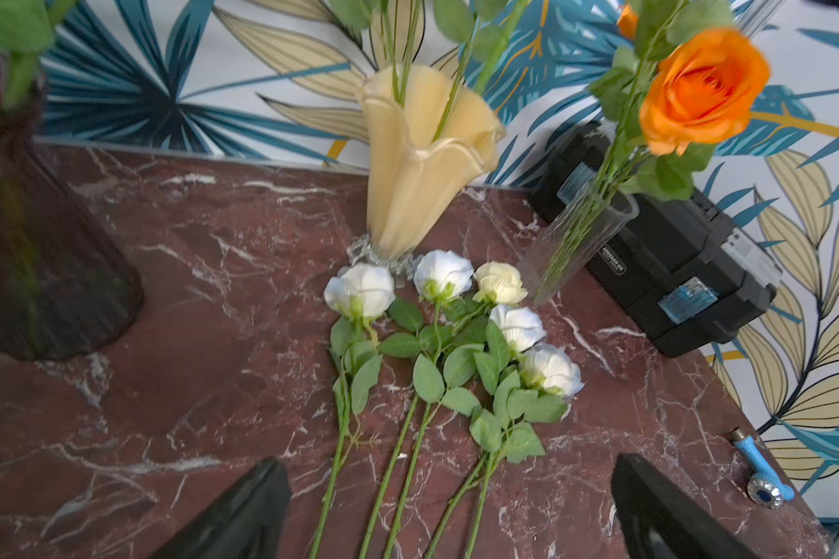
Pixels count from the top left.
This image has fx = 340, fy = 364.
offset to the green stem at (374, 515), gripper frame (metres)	0.069 to the left, 0.238 down and 0.125 forward
